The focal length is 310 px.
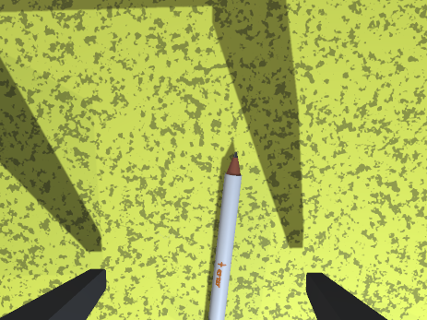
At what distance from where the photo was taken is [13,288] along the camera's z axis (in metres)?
0.169

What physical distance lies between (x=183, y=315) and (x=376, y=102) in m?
0.150

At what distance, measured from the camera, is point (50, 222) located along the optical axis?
16.5cm

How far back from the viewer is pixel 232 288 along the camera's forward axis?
0.167 meters

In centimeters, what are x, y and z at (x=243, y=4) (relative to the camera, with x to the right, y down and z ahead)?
(1.4, -7.4, 15.1)

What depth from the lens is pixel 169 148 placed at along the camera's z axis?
0.159m

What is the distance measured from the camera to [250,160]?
0.522 feet

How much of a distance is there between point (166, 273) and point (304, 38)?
0.457 feet

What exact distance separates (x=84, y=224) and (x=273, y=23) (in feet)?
0.458

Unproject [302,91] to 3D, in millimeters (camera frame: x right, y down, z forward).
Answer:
(44, -34, 155)

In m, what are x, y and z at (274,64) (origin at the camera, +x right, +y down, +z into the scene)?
(0.030, -0.047, 0.154)

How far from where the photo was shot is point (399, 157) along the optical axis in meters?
0.158

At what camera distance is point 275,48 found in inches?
6.02

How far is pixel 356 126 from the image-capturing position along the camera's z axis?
15.6 centimetres

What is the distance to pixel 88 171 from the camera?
161mm

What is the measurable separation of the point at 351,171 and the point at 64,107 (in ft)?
0.489

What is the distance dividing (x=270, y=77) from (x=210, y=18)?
40mm

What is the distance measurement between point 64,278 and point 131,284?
3.6 centimetres
